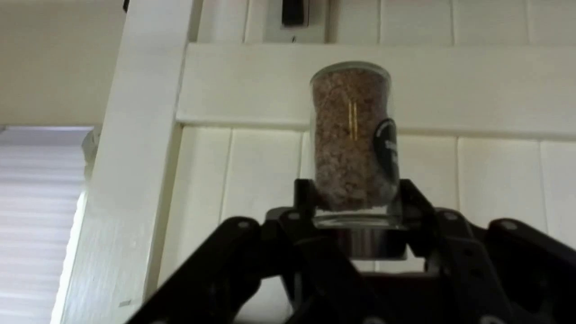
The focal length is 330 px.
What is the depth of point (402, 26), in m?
0.401
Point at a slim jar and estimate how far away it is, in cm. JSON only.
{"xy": [353, 126], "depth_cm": 15.2}
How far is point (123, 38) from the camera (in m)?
0.441
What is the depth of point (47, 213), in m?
0.494
